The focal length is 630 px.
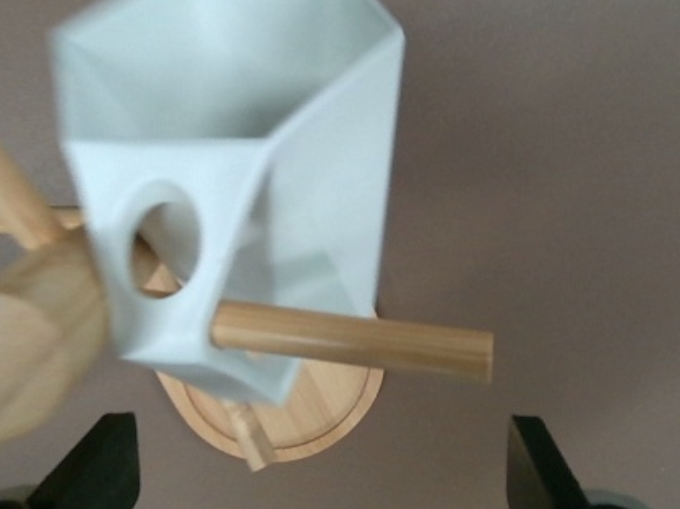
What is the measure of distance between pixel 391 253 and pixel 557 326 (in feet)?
0.423

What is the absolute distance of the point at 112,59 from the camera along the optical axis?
174 mm

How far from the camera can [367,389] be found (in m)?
0.413

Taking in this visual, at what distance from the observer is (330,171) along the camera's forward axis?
0.487ft

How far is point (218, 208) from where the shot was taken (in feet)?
0.417

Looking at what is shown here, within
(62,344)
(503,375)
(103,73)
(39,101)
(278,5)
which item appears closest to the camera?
(62,344)

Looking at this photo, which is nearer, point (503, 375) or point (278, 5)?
point (278, 5)

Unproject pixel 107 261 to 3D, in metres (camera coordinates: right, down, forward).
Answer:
(-0.047, 0.001, 0.130)

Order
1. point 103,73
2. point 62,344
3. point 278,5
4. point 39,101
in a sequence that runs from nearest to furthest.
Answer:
point 62,344 → point 103,73 → point 278,5 → point 39,101

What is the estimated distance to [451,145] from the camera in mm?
398

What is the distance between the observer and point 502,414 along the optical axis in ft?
1.446

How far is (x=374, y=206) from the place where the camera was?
170mm

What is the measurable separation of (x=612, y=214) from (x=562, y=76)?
3.95 inches

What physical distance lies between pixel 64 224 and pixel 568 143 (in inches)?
13.58

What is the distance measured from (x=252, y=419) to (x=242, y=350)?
0.358ft

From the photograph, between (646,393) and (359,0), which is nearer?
(359,0)

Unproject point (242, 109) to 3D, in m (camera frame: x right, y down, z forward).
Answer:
(-0.031, -0.047, 0.203)

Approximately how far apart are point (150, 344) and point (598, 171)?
1.193 ft

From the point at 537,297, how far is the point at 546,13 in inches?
7.36

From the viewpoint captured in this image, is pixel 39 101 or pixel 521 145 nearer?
pixel 39 101

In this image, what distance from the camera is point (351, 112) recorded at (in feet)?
0.487

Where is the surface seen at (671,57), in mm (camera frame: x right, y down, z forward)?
(221, -131, 403)

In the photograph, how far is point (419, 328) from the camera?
0.124 meters
